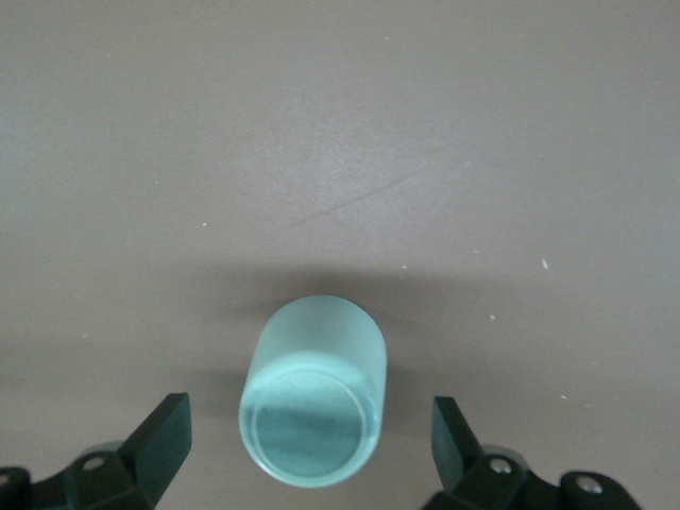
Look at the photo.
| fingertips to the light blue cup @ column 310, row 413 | 0.8 cm |
